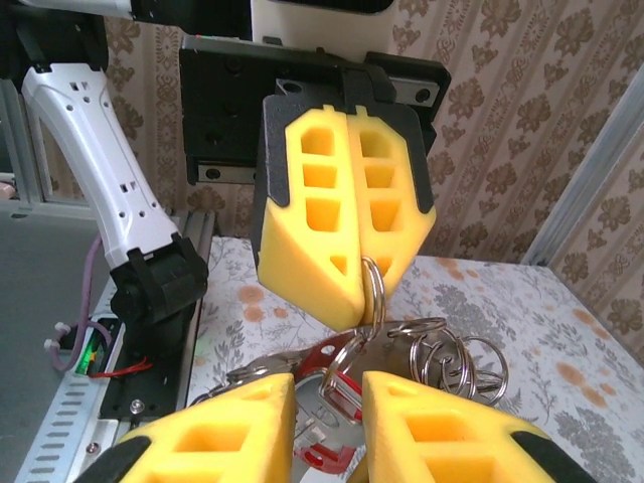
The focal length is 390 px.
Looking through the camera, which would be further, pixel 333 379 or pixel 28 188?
pixel 28 188

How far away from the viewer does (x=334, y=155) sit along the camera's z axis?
11.5 centimetres

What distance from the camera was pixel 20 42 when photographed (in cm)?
33.3

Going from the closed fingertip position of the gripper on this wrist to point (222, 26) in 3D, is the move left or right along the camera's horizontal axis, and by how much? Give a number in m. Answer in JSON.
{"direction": "left", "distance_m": 0.058}

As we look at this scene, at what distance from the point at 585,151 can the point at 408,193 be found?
2.757 feet

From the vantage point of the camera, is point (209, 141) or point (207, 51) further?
point (209, 141)

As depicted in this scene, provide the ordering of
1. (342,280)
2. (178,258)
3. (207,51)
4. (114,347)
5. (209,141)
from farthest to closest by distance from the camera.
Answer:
(114,347), (178,258), (209,141), (207,51), (342,280)

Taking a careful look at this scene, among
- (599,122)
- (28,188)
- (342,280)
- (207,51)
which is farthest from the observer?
(599,122)

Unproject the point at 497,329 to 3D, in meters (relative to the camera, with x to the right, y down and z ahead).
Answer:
(0.283, 0.145, 0.640)

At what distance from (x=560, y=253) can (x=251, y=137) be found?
914 mm

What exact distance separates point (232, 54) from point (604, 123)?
0.86m

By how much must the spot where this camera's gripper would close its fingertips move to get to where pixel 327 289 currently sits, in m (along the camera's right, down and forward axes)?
(0.000, -0.023, 0.011)

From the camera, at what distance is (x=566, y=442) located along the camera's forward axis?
487 millimetres

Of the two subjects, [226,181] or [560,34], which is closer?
[226,181]

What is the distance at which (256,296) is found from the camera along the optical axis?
586 mm

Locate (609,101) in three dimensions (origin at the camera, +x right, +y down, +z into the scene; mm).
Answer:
(527, -260, 720)

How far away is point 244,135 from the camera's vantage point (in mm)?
149

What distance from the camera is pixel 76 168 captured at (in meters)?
0.37

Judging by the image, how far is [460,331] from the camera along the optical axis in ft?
2.02

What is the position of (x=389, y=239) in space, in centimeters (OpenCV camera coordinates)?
(1.8, 0.0, 11.0)

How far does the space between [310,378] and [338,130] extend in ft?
0.24

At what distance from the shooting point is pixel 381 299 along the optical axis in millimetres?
103

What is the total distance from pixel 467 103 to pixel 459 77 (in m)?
0.05

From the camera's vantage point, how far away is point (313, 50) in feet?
0.47

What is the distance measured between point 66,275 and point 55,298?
0.150 feet

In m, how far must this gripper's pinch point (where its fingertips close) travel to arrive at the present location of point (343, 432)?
0.03

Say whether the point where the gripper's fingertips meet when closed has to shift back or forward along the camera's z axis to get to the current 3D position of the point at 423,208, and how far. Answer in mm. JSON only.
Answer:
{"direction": "forward", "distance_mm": 23}
